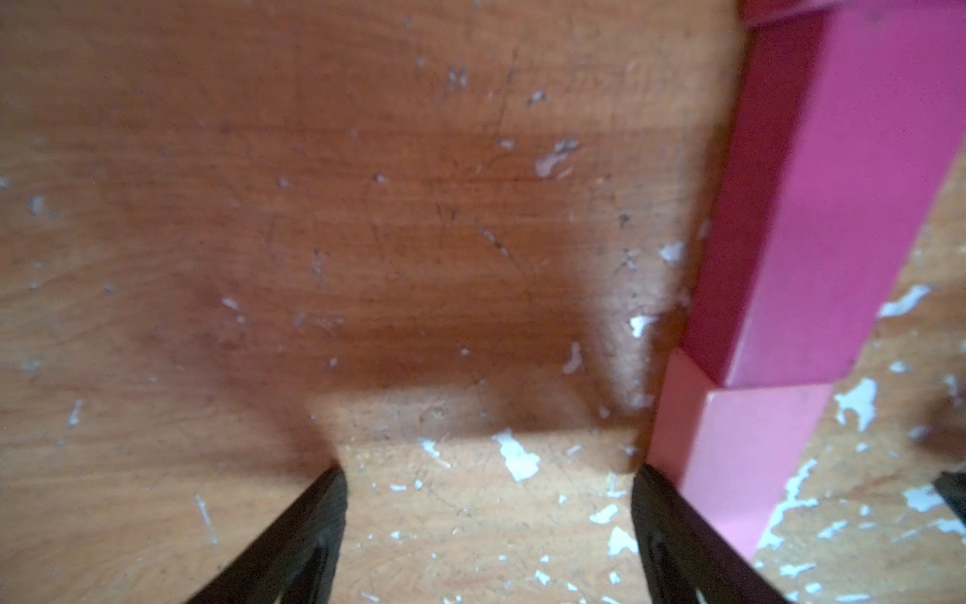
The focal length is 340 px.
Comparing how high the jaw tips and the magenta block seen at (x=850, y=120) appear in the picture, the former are lower.
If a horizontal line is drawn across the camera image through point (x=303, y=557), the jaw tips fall above it.
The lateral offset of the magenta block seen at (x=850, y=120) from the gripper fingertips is 5.4 cm right.
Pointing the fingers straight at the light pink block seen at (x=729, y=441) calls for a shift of 5.4 cm right and 2.6 cm up.
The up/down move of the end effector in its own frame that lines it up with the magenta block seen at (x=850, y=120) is 8.7 cm up.
